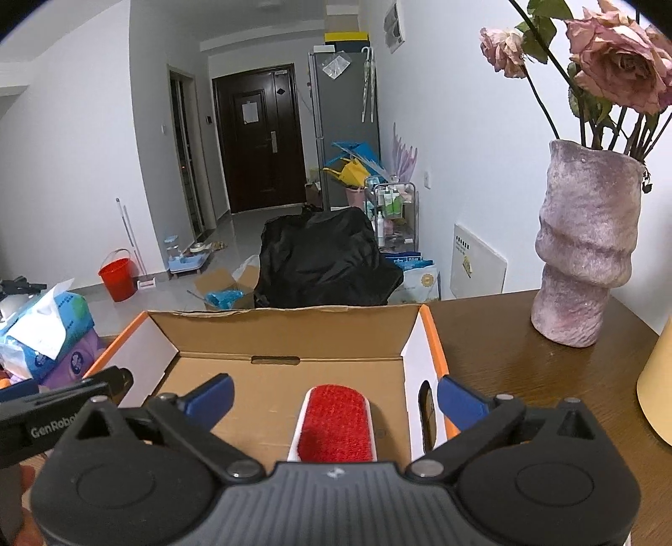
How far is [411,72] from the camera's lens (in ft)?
4.565

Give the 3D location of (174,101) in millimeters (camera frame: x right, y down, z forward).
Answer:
(-1821, -2264, 2609)

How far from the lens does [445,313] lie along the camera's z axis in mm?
411

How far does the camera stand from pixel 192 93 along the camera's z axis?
9.586ft

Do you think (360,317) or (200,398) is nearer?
(200,398)

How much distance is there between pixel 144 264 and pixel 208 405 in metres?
2.846

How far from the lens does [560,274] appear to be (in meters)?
0.302

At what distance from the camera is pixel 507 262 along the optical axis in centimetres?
90.9

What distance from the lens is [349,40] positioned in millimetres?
2082

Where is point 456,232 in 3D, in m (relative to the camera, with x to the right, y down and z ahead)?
(0.512, -0.301, 1.252)

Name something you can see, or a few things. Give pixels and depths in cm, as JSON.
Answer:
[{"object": "red lint brush", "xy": [336, 424], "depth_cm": 21.9}]

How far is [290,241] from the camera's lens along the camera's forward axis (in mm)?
1340

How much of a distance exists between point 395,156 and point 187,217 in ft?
7.330

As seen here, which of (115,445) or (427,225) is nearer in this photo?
(115,445)

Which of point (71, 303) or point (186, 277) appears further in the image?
point (186, 277)

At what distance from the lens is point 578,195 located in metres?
0.237

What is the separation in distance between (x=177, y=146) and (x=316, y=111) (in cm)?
154.1

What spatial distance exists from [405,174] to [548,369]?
1873 mm
